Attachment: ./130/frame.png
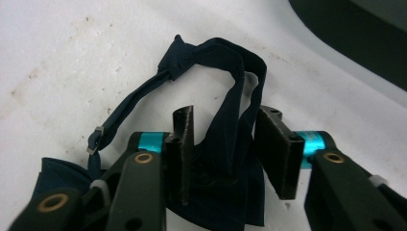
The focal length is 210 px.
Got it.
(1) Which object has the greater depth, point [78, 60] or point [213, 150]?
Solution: Point [78, 60]
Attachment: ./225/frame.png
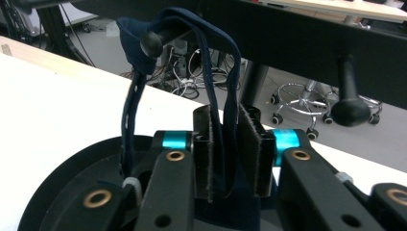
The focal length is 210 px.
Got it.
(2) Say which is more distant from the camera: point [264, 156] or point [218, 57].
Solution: Point [218, 57]
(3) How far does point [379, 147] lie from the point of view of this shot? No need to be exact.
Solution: Roughly 131cm
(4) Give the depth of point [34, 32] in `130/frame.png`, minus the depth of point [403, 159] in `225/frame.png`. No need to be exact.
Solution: -110cm
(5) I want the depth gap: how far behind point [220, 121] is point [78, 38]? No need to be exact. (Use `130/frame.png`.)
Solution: Roughly 5cm
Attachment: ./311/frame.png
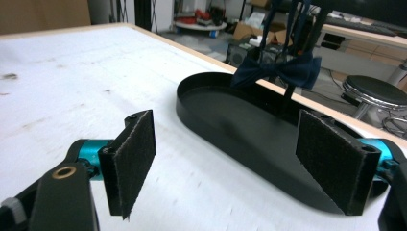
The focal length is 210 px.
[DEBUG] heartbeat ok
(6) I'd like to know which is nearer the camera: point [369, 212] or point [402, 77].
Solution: Point [369, 212]
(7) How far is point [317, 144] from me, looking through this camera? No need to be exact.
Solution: Roughly 9cm
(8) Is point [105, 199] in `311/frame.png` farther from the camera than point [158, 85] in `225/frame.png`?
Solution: No
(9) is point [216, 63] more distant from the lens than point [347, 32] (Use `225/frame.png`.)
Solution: Yes
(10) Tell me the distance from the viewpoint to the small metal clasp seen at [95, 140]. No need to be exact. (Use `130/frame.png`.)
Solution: Roughly 10cm
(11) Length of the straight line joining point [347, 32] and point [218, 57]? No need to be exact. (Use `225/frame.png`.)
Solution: Roughly 161cm
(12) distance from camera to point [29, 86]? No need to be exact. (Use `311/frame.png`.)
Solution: Roughly 32cm
